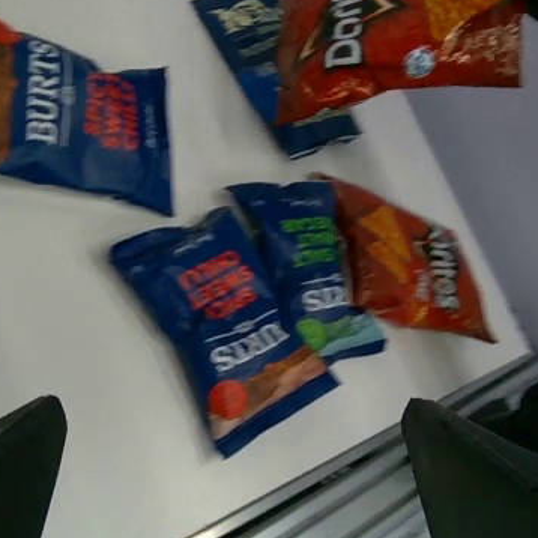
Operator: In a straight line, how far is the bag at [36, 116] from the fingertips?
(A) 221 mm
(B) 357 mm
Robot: (B)
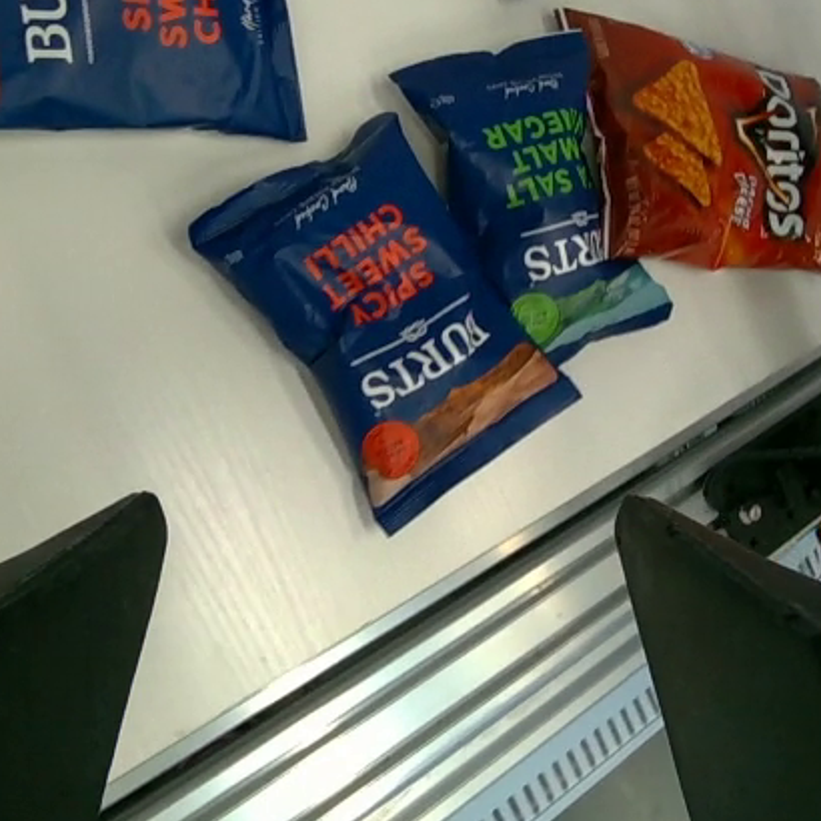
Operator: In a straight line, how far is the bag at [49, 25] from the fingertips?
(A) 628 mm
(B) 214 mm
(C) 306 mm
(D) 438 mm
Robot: (C)
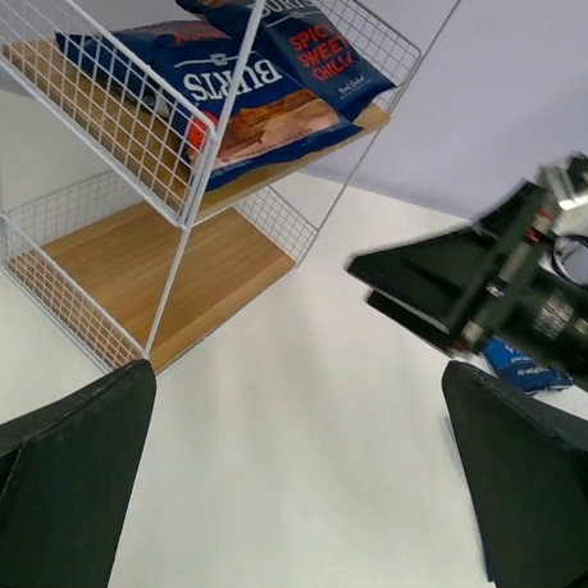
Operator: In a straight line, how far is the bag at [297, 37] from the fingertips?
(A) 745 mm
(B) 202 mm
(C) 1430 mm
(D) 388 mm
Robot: (D)
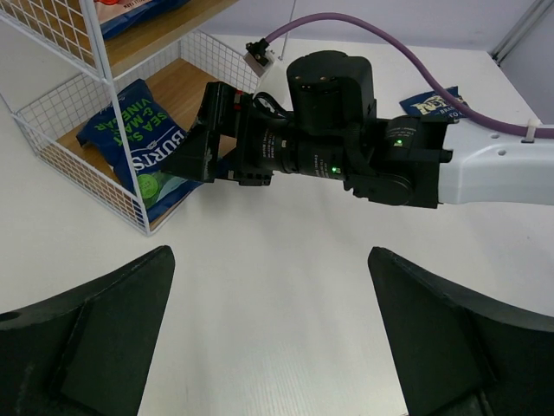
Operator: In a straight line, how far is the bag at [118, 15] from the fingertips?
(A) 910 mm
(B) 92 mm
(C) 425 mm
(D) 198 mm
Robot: (D)
